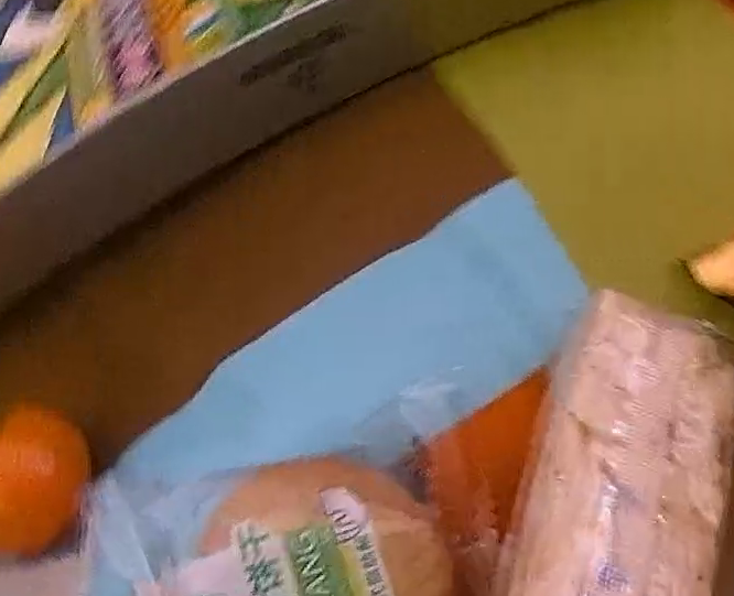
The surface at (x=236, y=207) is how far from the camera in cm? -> 20.2 centimeters
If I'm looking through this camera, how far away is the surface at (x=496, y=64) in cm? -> 20.3 centimeters
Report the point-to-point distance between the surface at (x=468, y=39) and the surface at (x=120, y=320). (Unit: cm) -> 11.0 centimeters
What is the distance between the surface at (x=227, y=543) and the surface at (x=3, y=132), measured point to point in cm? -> 17.4 centimeters
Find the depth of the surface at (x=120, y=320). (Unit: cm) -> 20.1 centimeters
